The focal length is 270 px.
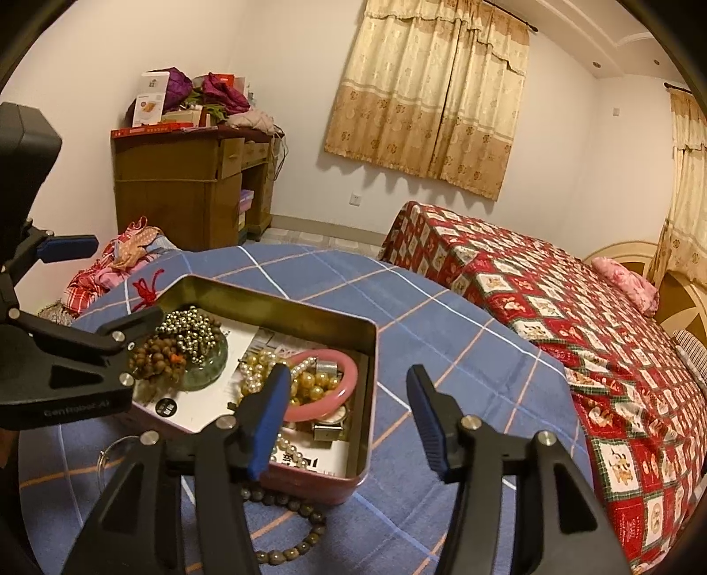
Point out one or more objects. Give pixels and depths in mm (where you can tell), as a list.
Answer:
- bangle (336, 398)
- red quilt (553, 310): 459 mm
- dark bead bracelet (287, 522)
- wooden cabinet (177, 190): 896 mm
- thin wire ring (111, 447)

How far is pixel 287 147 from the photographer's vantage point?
6.046 feet

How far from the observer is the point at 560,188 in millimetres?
1854

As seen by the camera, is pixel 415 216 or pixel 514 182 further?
pixel 514 182

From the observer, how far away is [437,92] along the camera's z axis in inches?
59.69

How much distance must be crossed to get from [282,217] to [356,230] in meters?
0.635

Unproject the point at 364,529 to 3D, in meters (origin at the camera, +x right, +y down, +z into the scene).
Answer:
(0.012, 0.144, 0.127)

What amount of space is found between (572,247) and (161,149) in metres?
3.177

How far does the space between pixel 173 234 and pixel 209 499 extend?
1253 millimetres

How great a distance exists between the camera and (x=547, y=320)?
0.426 metres

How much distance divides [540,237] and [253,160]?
2.625 m

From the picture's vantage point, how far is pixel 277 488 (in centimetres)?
13.1

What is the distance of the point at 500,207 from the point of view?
6.737ft

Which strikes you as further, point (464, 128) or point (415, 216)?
point (464, 128)

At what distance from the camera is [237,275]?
331 millimetres

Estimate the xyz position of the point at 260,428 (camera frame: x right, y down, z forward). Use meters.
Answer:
(-0.026, 0.039, 0.074)

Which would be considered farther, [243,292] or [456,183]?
[456,183]

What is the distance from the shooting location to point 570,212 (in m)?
1.946
